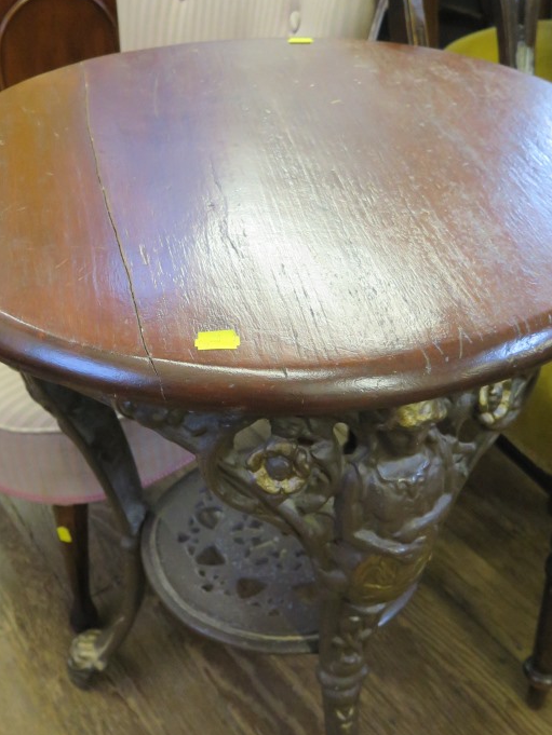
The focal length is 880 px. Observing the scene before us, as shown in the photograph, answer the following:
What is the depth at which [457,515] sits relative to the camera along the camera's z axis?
1375 millimetres

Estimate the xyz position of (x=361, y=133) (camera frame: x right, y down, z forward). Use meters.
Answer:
(0.08, -0.22, 0.85)

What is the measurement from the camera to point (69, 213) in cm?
73

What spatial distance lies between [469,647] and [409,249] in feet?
2.36

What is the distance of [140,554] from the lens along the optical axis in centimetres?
105

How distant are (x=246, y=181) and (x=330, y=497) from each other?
285mm

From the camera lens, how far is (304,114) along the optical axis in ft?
2.93

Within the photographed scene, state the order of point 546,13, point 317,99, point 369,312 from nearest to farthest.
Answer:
point 369,312
point 317,99
point 546,13

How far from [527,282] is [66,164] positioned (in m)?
0.43

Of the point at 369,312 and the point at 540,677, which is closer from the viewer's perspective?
the point at 369,312

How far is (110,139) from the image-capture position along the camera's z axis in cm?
86

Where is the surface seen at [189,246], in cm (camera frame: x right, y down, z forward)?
(-7, -9, 67)

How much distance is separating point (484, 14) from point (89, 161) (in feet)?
7.60

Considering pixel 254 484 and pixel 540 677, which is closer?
pixel 254 484

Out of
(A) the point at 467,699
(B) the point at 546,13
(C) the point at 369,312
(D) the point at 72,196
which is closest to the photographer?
(C) the point at 369,312

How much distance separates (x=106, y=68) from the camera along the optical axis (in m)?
1.04

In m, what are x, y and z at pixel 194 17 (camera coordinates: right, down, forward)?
(-0.11, -0.49, 1.26)

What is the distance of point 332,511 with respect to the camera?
689 millimetres

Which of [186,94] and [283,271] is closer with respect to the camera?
[283,271]

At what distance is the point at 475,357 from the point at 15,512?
3.44 feet

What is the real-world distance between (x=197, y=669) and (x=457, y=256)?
0.75 m

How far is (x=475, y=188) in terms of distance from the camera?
739 millimetres

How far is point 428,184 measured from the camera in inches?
29.5
